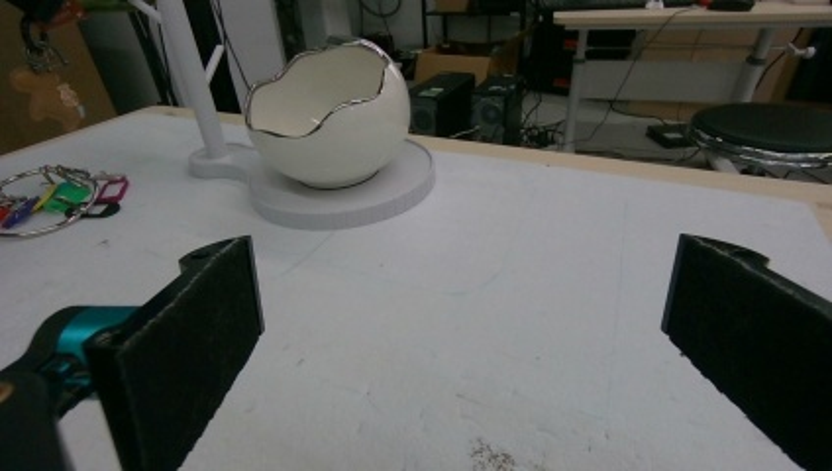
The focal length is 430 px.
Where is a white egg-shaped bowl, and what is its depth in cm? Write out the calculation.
Pixel: (330, 142)
Endpoints: (249, 136), (408, 101)
Apparent size = sqrt((408 - 249)^2 + (136 - 101)^2) = 163 px
Physical size: about 12.4 cm
Distance from the camera = focal length * physical size / apparent size = 430 * 12.4 / 163 = 32.7 cm
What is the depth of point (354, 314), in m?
0.252
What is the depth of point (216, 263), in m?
0.074
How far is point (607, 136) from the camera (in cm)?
217.5
